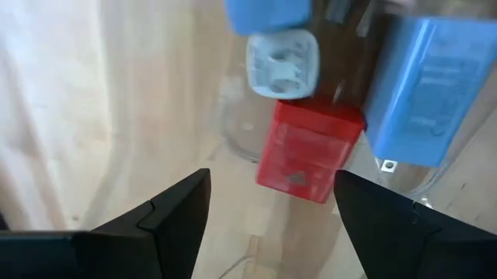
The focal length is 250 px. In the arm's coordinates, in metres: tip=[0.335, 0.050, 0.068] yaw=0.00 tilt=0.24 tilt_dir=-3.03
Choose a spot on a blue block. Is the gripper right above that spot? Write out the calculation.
Blue block: pixel (431, 92)
Where the gripper would land: (284, 152)
Error right in the image ≈ 0.057 m
Error up in the image ≈ 0.041 m
Image right, in the arm's axes = (cos(yaw), sin(yaw)) = (cos(0.00), sin(0.00)) = (1.000, 0.000)
Image up, in the arm's axes = (-sin(yaw), cos(yaw)) = (0.000, 1.000)
Move = error right × image right + error up × image up = 0.057 × (1.000, 0.000) + 0.041 × (0.000, 1.000) = (0.057, 0.041) m
Goal = tip + move = (0.335, 0.050) + (0.057, 0.041) = (0.392, 0.091) m
Distance to move = √(0.057² + 0.041²) = 0.070 m
Lined up (within 0.02 m)? 0.070 ≥ 0.02, so no
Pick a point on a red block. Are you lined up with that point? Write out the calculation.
Red block: pixel (306, 151)
Where the gripper would land: (284, 152)
Error right in the image ≈ 0.012 m
Error up in the image ≈ 0.003 m
Image right, in the arm's axes = (cos(yaw), sin(yaw)) = (cos(0.00), sin(0.00)) = (1.000, 0.000)
Image up, in the arm's axes = (-sin(yaw), cos(yaw)) = (0.000, 1.000)
Move = error right × image right + error up × image up = 0.012 × (1.000, 0.000) + 0.003 × (0.000, 1.000) = (0.012, 0.003) m
Goal = tip + move = (0.335, 0.050) + (0.012, 0.003) = (0.347, 0.053) m
Distance to move = √(0.012² + 0.003²) = 0.012 m
Lined up (within 0.02 m)? 0.012 < 0.02, so yes
